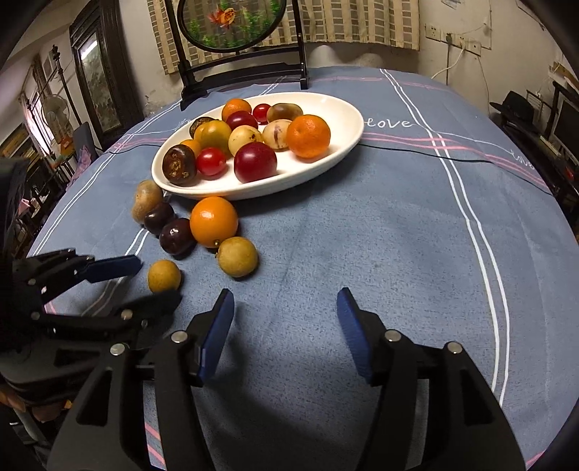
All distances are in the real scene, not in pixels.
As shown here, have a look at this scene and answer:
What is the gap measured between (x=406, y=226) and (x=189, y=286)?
0.168 metres

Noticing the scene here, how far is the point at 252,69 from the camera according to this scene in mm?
475

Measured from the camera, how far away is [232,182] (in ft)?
0.698

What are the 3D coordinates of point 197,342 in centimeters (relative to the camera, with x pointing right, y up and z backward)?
(-3.4, -4.0, -7.3)

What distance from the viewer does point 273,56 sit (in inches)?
35.88

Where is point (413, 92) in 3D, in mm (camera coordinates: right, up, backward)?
(272, 308, -344)

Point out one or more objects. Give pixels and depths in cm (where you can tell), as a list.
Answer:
- yellow-brown fruit (237, 256): 13.6 cm
- dark stand (235, 25)
- white oval plate (344, 120): 24.1 cm
- smaller yellow fruit (164, 276): 13.6 cm

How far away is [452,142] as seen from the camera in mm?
208

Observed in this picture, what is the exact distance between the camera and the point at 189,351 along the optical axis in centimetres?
7.0

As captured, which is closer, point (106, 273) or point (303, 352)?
point (303, 352)

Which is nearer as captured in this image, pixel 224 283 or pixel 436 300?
pixel 436 300

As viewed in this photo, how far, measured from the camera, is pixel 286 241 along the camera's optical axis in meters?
0.161

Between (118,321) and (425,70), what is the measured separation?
136.4 cm

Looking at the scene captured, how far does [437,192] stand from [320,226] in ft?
0.397

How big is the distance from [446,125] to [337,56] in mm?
956

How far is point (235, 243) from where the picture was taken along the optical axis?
0.141 metres

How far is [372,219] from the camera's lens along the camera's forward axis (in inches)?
6.36

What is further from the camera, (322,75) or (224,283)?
(322,75)
